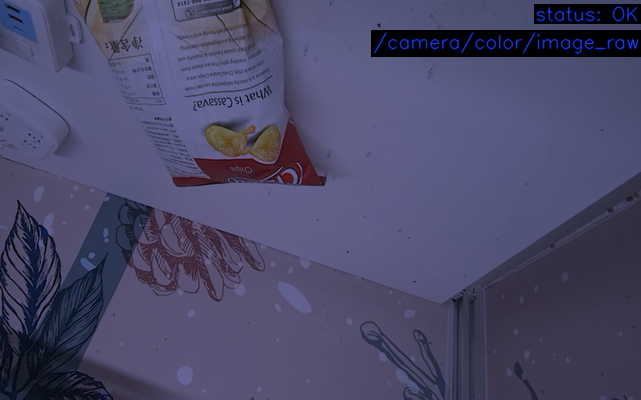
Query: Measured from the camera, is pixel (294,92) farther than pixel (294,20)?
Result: yes
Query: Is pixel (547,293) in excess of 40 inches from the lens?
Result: no
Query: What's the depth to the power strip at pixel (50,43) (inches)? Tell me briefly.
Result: 12.2 inches, roughly.
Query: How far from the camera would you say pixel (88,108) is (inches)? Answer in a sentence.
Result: It's about 16.6 inches away.
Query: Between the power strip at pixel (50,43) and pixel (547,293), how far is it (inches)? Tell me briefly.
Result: roughly 24.4 inches
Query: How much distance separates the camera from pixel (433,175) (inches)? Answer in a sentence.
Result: I'd say 15.5 inches.
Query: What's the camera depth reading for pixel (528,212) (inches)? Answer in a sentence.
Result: It's roughly 16.2 inches from the lens.
